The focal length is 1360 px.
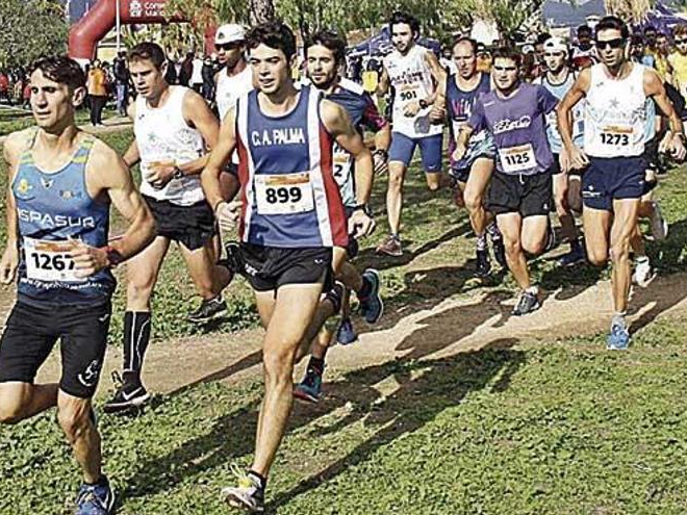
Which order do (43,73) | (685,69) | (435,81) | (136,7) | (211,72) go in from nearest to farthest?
1. (43,73)
2. (435,81)
3. (685,69)
4. (211,72)
5. (136,7)

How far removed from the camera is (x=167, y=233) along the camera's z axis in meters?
8.29

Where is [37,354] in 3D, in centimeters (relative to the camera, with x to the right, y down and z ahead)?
(-128, 41, 572)

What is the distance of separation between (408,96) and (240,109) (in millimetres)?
6058

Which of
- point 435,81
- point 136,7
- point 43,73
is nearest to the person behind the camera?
point 43,73

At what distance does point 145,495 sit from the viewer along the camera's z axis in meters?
6.07

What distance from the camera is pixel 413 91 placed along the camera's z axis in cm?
1227

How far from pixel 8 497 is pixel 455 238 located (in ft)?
24.6

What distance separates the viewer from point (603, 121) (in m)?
8.95

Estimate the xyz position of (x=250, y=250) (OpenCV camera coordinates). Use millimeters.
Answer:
(-438, -34, 6408)

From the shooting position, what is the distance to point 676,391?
293 inches

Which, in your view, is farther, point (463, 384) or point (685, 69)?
point (685, 69)

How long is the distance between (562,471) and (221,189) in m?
2.11

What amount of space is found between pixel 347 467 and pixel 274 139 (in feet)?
5.12

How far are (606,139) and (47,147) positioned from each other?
174 inches

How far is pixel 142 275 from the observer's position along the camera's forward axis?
7.77 metres

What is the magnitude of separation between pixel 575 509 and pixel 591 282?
524cm

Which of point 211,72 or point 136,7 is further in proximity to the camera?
point 136,7

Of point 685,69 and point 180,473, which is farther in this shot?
point 685,69

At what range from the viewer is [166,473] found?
20.9 ft

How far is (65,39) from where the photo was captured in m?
51.9

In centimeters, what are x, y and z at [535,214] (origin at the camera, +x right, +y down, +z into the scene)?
(138, -31, 983)

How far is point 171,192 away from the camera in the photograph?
27.4ft
